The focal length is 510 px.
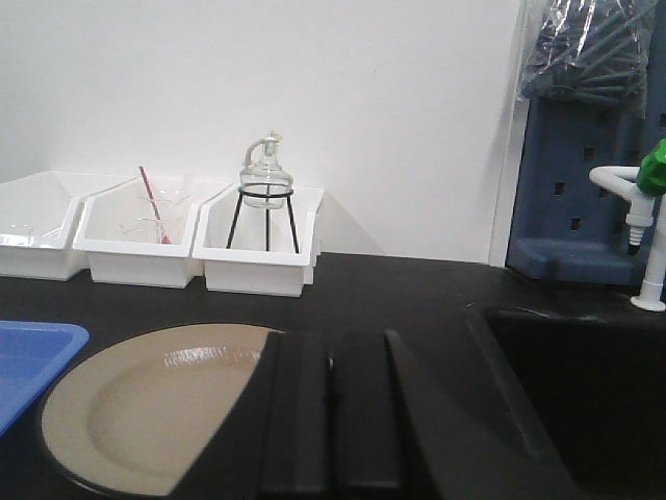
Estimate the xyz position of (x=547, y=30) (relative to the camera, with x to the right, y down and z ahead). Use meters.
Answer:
(0.299, -0.289, 0.731)

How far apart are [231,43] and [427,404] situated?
32.28 inches

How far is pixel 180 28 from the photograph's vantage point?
2.662 ft

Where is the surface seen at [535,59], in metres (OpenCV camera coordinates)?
(0.283, -0.248, 0.732)

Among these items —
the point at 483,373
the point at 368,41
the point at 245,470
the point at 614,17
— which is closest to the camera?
the point at 245,470

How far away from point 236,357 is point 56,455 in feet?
0.563

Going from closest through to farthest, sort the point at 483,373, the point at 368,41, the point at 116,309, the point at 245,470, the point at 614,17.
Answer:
the point at 245,470 → the point at 483,373 → the point at 116,309 → the point at 614,17 → the point at 368,41

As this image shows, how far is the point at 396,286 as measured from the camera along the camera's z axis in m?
0.747

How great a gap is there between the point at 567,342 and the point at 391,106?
0.433m

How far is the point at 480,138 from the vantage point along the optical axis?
835mm

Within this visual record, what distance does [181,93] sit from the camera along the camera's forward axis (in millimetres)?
837

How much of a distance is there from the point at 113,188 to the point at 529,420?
637 millimetres

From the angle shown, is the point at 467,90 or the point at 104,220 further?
the point at 467,90

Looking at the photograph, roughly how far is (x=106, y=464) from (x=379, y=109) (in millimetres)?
647

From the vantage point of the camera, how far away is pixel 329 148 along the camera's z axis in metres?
0.851

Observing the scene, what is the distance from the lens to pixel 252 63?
0.820 meters

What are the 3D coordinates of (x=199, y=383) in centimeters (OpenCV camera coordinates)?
(-11.7, 12.8, 44.3)

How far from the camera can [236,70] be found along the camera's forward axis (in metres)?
0.825

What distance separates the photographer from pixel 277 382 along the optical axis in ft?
0.301

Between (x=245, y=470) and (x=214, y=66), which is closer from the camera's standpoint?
(x=245, y=470)

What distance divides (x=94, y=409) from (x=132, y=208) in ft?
1.494

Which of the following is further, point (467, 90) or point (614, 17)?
point (467, 90)

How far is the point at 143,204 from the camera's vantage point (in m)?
0.815
